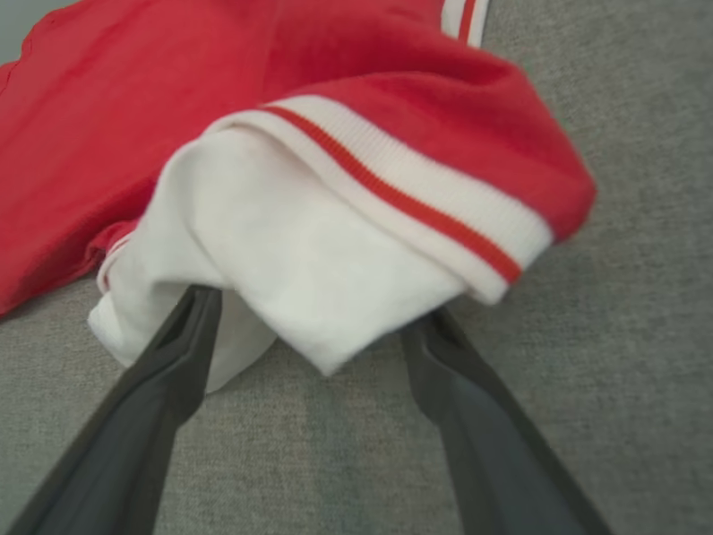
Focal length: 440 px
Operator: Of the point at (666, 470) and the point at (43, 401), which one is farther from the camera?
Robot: the point at (43, 401)
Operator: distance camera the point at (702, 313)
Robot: 11.0 centimeters
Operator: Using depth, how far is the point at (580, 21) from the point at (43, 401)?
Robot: 23.8 centimeters
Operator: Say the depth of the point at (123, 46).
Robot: 24.8 centimeters
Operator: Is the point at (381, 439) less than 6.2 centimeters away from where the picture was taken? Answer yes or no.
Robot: no
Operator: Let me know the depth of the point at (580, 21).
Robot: 14.6 centimeters
